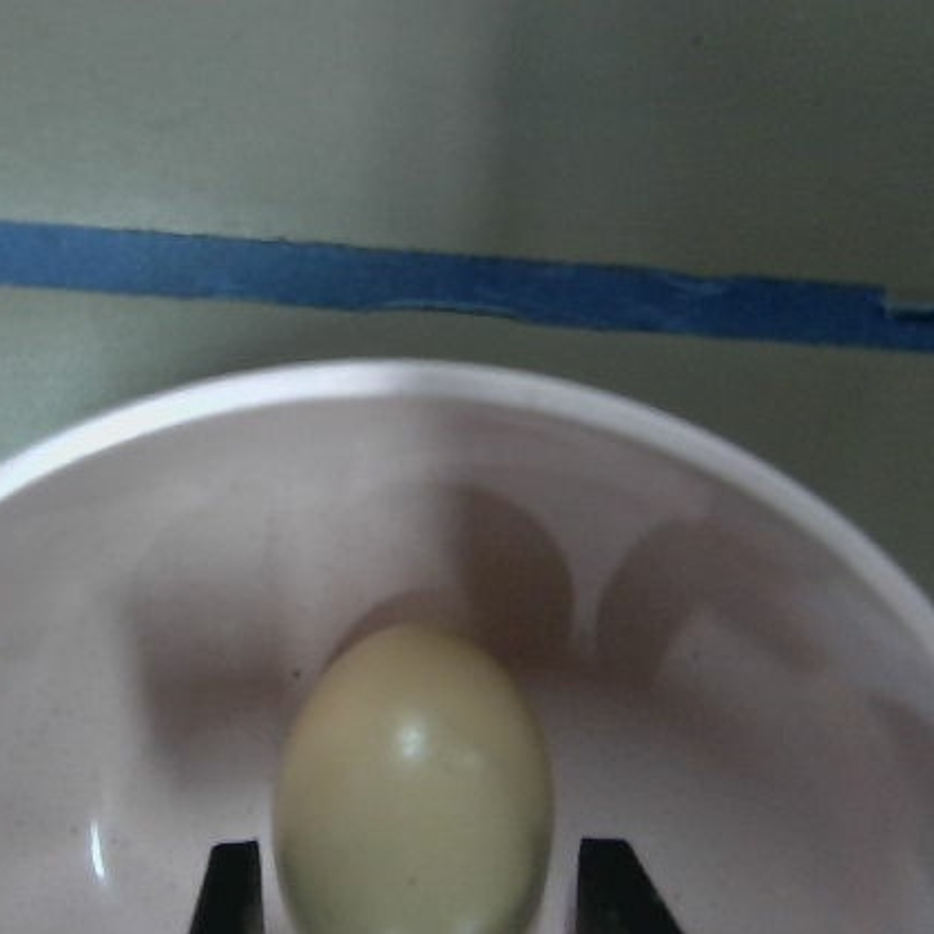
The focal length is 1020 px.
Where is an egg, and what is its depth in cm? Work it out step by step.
Location: (412, 802)
Opposite edges: (274, 797), (549, 843)
Span in pixels = sqrt((549 - 274)^2 + (843 - 797)^2) = 279 px
Physical span ≈ 4.0 cm
Depth = focal length * physical span / span in pixels = 1020 * 4.0 / 279 = 14.6 cm
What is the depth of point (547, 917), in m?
0.175
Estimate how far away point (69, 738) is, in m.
0.162
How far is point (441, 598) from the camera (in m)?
0.165
